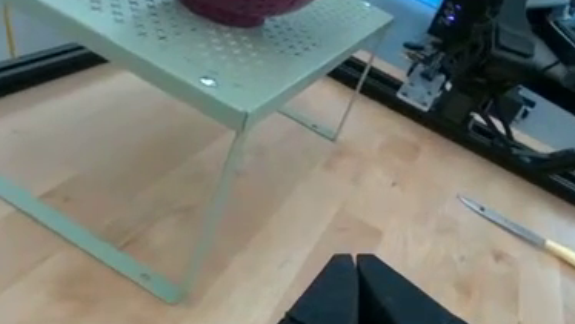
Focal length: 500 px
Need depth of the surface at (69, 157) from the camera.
40.6 cm.
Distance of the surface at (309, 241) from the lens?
42.2 cm.
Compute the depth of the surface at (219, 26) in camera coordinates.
32.5 cm.
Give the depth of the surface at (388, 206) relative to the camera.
50.5 cm.
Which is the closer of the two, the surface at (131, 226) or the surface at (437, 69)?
The surface at (131, 226).
